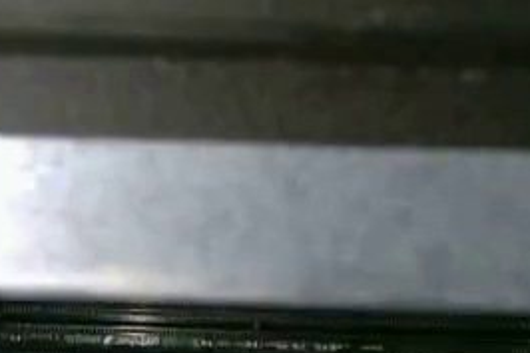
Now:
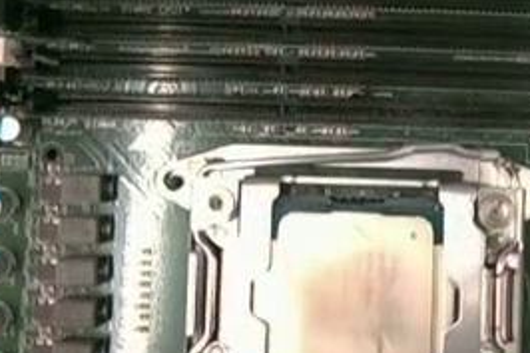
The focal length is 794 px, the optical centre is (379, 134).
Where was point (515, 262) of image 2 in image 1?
out of view
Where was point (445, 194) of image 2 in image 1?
out of view
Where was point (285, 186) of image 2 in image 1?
out of view
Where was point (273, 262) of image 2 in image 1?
out of view
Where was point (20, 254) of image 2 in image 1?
out of view
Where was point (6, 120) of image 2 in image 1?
out of view
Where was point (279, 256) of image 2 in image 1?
out of view
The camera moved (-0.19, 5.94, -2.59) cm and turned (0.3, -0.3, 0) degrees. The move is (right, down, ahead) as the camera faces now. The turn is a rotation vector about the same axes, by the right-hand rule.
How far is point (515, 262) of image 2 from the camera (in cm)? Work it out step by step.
Same point in image 1: out of view, so can't triangulate
Estimated depth ≈ 19.6 cm
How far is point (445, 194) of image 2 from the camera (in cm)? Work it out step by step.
Same point in image 1: out of view, so can't triangulate
Estimated depth ≈ 19.6 cm
